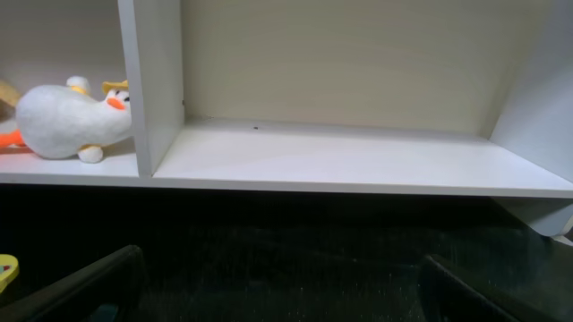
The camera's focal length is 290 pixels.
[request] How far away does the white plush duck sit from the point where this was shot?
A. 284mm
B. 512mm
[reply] A. 284mm
